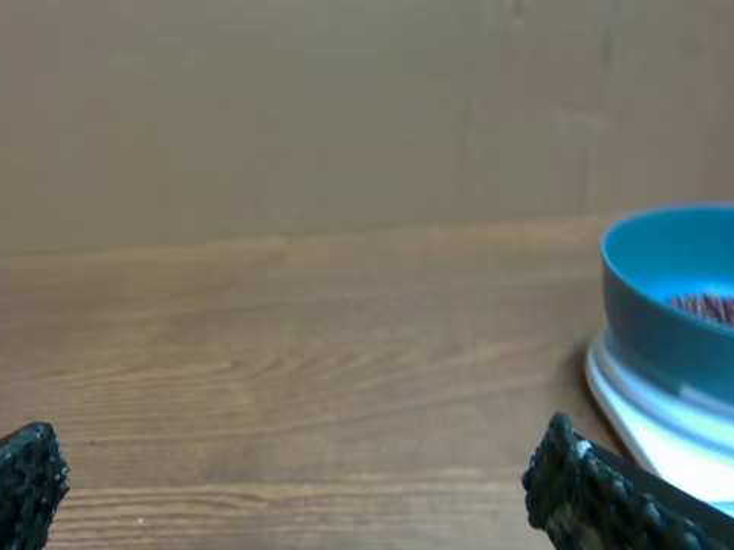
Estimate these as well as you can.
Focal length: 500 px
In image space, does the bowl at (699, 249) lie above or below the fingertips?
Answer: Above.
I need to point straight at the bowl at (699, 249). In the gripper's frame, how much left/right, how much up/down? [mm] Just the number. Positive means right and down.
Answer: [281, 65]
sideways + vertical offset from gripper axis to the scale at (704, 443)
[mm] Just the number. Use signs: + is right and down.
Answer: [218, 128]
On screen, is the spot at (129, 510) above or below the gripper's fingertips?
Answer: Below.
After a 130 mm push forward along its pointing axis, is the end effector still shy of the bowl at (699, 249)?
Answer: Yes.
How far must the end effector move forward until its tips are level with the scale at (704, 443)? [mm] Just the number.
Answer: 130
